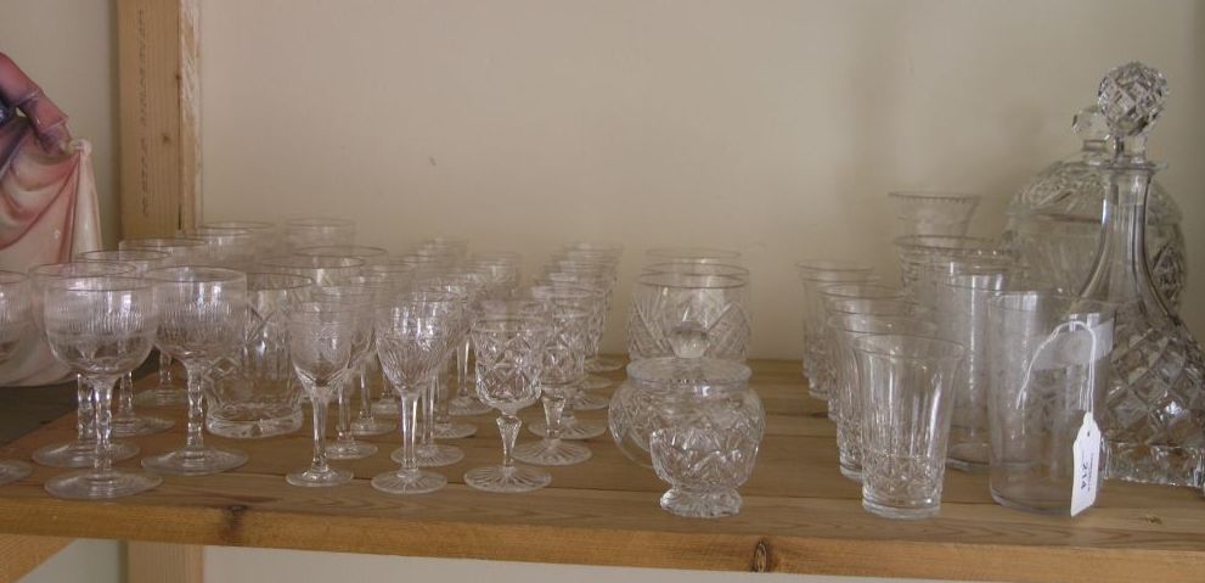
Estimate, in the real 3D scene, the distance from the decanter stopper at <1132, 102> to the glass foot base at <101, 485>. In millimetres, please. 664 mm.
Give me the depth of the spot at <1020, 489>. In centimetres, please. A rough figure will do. 112 cm.
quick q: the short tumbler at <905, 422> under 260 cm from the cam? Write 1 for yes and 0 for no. 1
